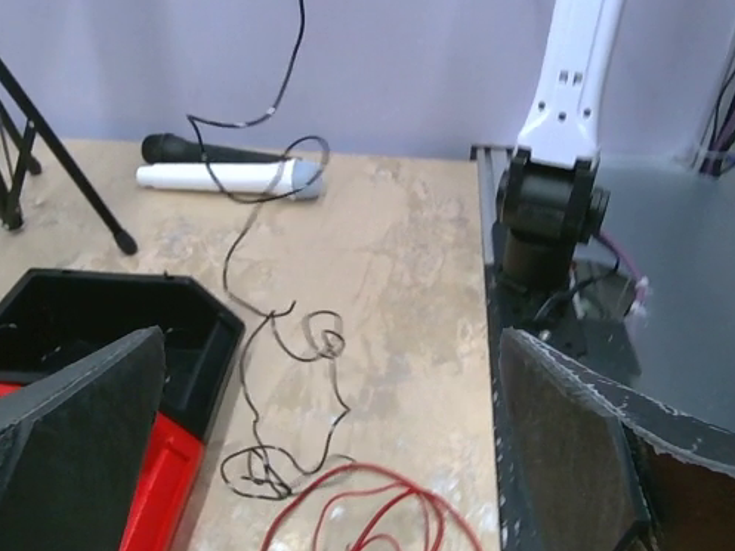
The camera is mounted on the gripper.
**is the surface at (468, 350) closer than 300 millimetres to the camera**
No.

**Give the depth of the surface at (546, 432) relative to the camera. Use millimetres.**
I'd say 114 millimetres.

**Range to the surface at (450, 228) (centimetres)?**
I'd say 66.0 centimetres.

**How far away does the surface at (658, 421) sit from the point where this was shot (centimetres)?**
The surface at (658, 421) sits about 8.8 centimetres away.

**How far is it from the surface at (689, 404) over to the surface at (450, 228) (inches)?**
Around 11.9 inches.

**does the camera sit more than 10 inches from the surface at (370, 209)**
Yes.

